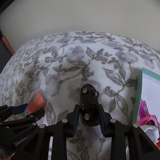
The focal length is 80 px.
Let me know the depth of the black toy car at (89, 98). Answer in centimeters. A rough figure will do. 12 centimetres
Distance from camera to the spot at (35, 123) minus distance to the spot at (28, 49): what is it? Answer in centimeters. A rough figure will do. -29 centimetres
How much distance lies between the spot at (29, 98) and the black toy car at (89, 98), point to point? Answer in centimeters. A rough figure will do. 17 centimetres
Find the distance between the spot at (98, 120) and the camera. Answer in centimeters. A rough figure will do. 10 centimetres
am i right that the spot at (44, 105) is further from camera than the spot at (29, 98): No
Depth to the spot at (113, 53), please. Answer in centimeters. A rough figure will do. 20 centimetres
